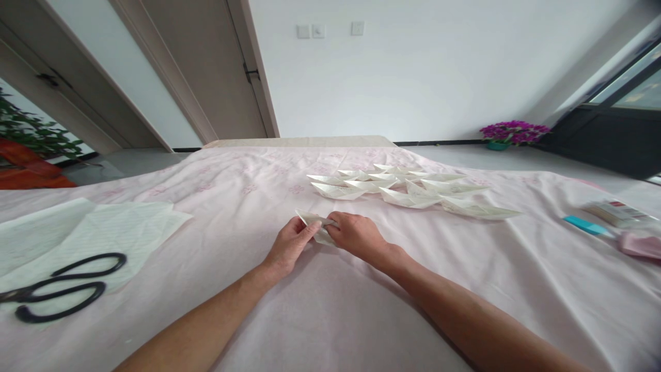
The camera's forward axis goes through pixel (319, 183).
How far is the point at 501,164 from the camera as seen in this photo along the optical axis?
1.928 metres

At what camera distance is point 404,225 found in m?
0.372

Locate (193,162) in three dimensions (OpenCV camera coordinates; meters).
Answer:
(-0.511, -0.114, 0.655)

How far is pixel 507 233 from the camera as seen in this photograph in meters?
0.350

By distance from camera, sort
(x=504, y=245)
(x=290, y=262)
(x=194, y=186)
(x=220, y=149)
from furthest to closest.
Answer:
(x=220, y=149), (x=194, y=186), (x=504, y=245), (x=290, y=262)

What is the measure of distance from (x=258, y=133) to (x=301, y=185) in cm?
175.3

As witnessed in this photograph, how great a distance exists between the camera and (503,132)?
1.622 meters

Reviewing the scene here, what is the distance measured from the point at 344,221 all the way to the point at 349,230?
2.1 centimetres

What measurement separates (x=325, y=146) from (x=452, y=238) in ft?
2.172

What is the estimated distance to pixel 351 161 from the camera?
0.655 m

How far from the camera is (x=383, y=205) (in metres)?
0.434

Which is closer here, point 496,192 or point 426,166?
point 496,192

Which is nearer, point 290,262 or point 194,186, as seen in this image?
point 290,262

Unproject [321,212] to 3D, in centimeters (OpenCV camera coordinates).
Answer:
(0.4, 9.6, 40.4)

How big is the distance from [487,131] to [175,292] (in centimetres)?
277.1

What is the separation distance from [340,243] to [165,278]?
0.322 m

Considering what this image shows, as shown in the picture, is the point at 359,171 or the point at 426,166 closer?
the point at 359,171

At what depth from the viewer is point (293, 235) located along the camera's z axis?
0.921 ft

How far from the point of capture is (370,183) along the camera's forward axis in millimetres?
456

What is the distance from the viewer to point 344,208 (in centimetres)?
42.2

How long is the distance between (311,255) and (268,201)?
226mm

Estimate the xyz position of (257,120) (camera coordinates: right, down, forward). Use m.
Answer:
(-0.706, -0.946, 1.822)

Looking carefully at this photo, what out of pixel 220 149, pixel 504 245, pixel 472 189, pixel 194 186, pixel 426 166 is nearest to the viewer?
pixel 504 245
